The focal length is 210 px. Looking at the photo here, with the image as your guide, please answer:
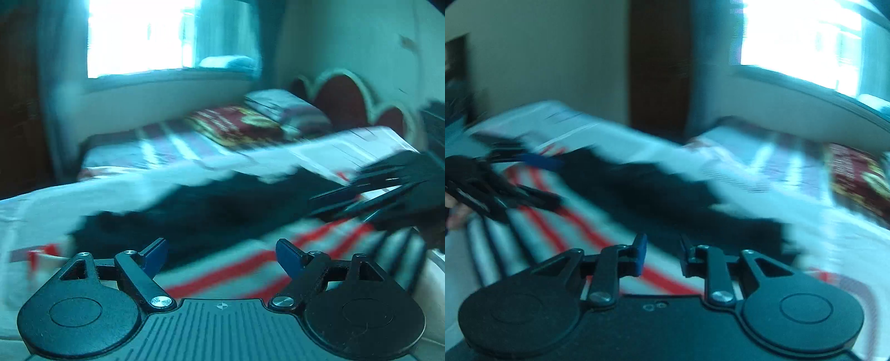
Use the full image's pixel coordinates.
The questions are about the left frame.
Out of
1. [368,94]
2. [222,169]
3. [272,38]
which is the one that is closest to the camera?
[222,169]

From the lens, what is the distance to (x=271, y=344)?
0.05 metres

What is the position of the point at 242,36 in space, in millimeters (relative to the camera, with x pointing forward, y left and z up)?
(1710, -239, 1650)

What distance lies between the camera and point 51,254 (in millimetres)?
177

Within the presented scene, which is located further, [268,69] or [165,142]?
[268,69]

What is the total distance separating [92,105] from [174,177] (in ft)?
4.81

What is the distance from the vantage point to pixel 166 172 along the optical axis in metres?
0.36

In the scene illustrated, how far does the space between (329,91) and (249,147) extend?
107.5 cm

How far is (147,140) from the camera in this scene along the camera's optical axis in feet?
4.35

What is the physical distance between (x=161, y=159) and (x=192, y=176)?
0.78 m

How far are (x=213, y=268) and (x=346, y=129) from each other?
1834 millimetres

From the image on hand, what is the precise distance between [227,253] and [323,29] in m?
2.24

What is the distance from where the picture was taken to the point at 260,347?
0.151 ft

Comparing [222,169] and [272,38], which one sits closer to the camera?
[222,169]

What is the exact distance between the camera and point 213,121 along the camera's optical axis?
51.73 inches

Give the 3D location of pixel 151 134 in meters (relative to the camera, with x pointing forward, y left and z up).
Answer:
(1.424, 0.497, 0.435)

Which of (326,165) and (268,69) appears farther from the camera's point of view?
(268,69)

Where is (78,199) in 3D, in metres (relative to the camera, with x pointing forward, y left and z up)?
(0.279, 0.225, -0.009)

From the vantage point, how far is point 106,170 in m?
0.89

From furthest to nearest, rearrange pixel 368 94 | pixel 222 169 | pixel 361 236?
pixel 368 94, pixel 222 169, pixel 361 236

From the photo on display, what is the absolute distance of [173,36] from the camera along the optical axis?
55.09 inches

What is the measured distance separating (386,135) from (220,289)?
3.070 ft

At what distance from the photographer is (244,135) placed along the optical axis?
1236mm
